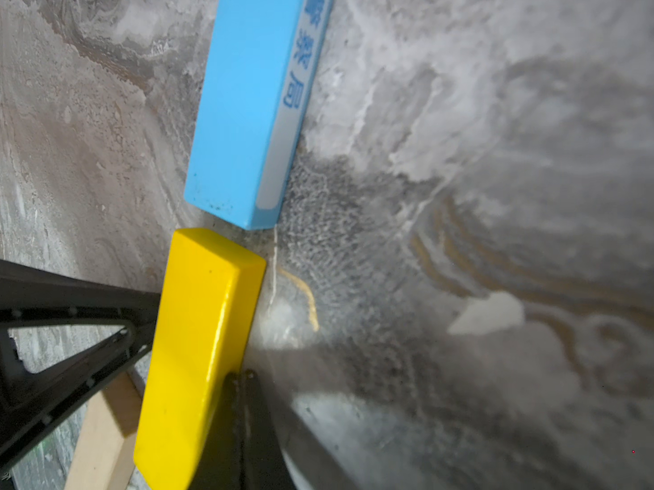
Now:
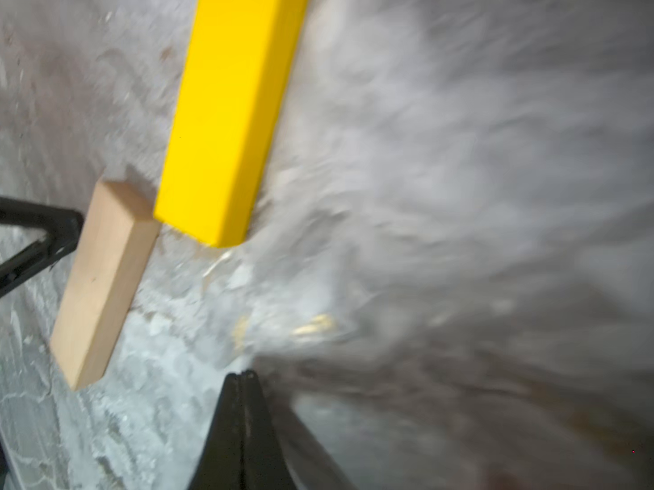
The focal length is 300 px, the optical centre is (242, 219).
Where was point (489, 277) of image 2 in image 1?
out of view
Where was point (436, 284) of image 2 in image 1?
out of view
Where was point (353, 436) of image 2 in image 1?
out of view
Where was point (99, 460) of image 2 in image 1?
out of view
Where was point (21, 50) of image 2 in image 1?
[35, 193]
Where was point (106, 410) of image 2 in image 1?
out of view
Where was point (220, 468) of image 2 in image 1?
on the gripper
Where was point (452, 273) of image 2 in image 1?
out of view
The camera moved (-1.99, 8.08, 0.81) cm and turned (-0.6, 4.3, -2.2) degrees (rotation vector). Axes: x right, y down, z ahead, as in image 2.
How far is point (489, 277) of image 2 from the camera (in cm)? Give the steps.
In image 1: out of view, so can't triangulate
Depth ≈ 6.2 cm
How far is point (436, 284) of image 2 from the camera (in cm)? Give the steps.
In image 1: out of view, so can't triangulate
Depth ≈ 6.8 cm
